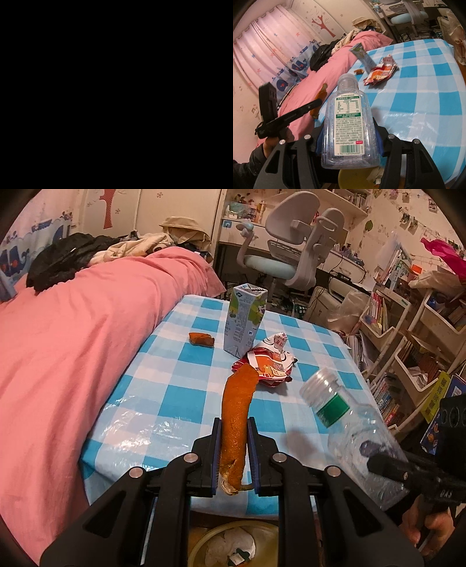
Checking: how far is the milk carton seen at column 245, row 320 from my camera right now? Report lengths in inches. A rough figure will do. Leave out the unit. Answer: 11
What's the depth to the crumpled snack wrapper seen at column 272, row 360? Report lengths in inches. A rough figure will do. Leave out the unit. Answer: 12
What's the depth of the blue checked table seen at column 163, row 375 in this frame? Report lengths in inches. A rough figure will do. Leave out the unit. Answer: 10
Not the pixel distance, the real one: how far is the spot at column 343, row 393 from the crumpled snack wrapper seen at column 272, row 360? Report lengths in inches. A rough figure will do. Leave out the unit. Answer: 7
